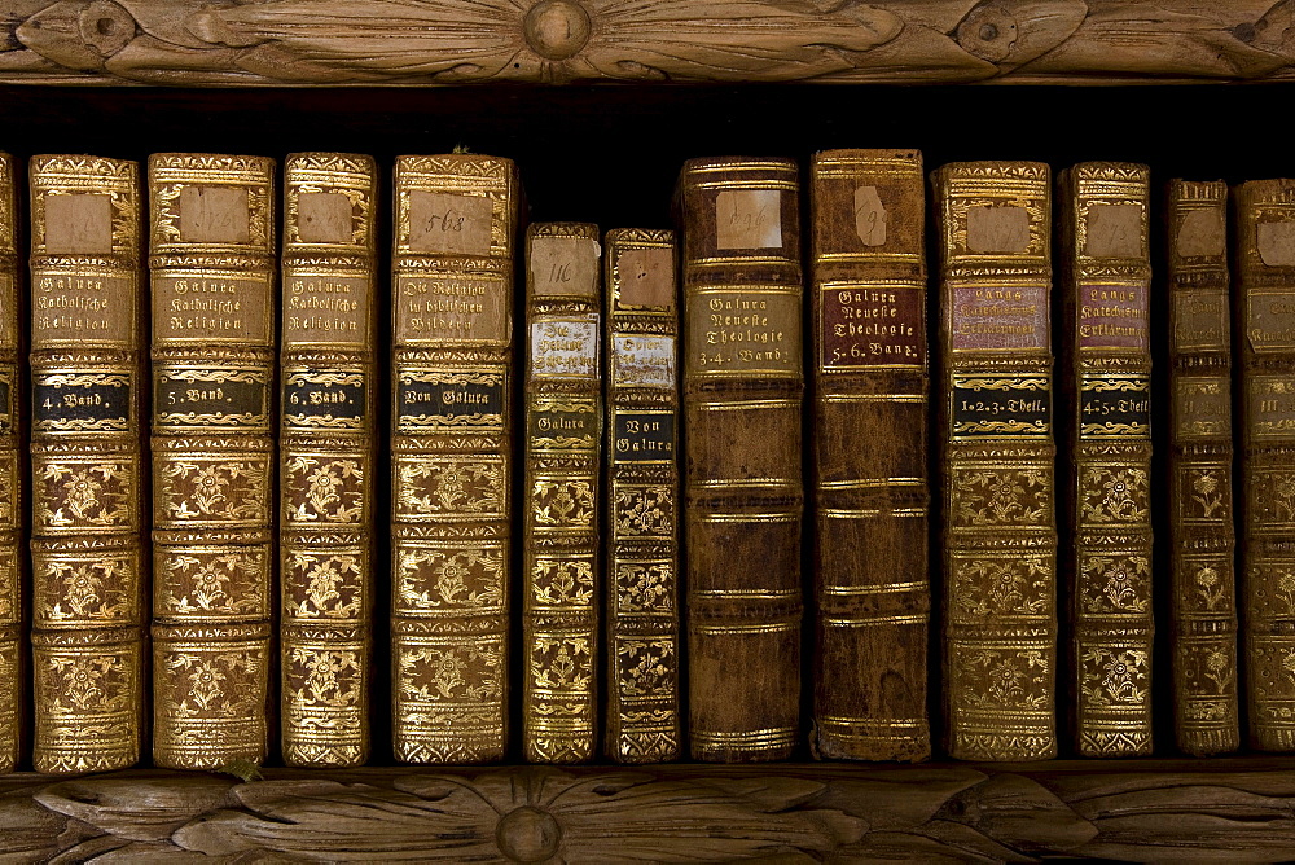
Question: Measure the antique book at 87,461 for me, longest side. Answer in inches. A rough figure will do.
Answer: 8 in.

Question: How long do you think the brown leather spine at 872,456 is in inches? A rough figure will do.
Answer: 8 in.

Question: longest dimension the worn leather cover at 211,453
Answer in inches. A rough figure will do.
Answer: 8 in.

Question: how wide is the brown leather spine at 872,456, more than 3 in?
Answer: No.

